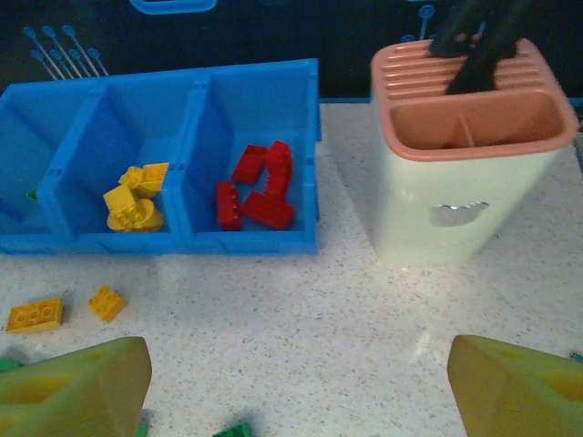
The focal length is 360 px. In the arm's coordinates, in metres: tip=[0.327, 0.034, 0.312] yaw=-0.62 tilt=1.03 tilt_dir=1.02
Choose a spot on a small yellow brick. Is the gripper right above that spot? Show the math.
Small yellow brick: pixel (106, 304)
Where the gripper would land: (333, 423)
Error right in the image ~ -0.262 m
Error up in the image ~ 0.124 m
Image right, in the arm's axes = (cos(yaw), sin(yaw)) = (cos(-0.62), sin(-0.62)) = (0.814, -0.581)
Image up, in the arm's axes = (-sin(yaw), cos(yaw)) = (0.581, 0.814)
Move = error right * image right + error up * image up = -0.262 * (0.814, -0.581) + 0.124 * (0.581, 0.814) = (-0.141, 0.253) m
Target = tip + move = (0.327, 0.034) + (-0.141, 0.253) = (0.186, 0.287) m
Distance to move = sqrt((-0.141)**2 + 0.253**2) = 0.290 m
Lined up (within 0.02 m)? 0.290 >= 0.02, so no
